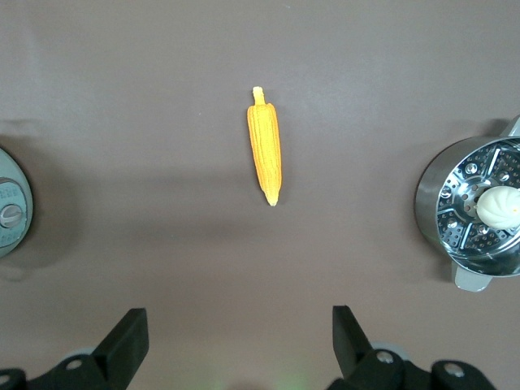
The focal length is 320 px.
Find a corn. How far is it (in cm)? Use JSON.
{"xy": [262, 122], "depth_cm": 52.1}
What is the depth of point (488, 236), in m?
0.586
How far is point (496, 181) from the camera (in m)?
0.567
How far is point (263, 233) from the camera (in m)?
0.607
